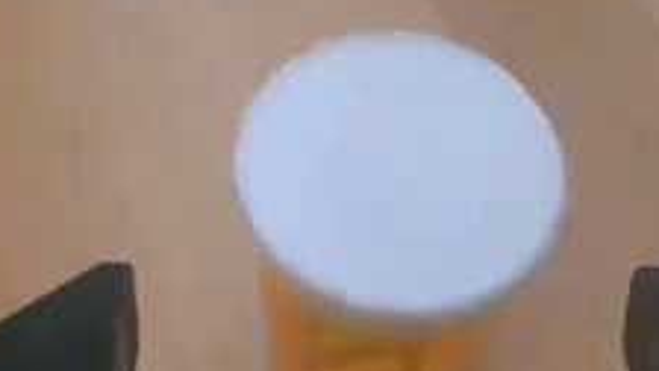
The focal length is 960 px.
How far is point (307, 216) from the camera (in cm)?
12.7
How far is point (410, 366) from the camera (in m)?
0.144
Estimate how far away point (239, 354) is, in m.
0.184
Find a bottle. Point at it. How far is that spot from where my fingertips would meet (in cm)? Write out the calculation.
Where the fingertips would meet: at (394, 331), depth ≈ 10.9 cm
Bottle: at (395, 225), depth ≈ 12.6 cm
Forward = object depth - fingertip depth = 12.6 - 10.9 = 1.7 cm
Right of the fingertips ≈ 0.2 cm
Down from the fingertips ≈ -1.1 cm
Straight-line distance = √(forward² + right² + down²) = √(1.7² + 0.2² + (-1.1)²) = 2.0 cm
